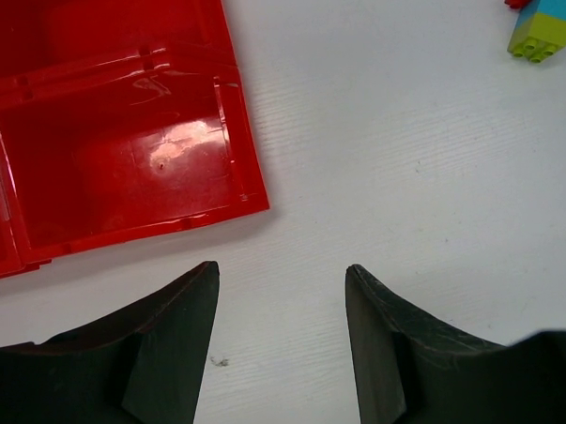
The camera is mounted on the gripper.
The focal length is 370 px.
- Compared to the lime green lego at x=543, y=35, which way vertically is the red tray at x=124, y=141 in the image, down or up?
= down
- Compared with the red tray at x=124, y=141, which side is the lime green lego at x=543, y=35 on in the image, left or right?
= right
